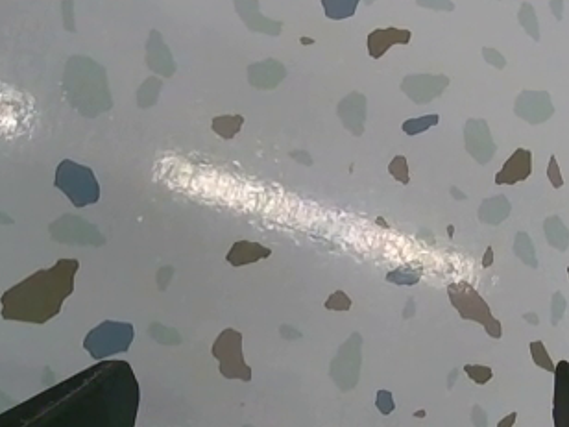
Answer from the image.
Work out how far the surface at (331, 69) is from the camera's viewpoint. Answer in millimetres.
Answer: 268 mm.
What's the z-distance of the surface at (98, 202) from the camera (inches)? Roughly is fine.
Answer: 10 in.
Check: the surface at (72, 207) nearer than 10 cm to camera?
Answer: No.
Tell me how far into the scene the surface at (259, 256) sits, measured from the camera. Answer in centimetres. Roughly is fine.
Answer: 26 cm.
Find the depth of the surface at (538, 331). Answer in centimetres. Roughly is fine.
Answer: 29 cm.
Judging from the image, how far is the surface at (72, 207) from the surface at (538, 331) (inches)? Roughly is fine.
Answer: 7 in.
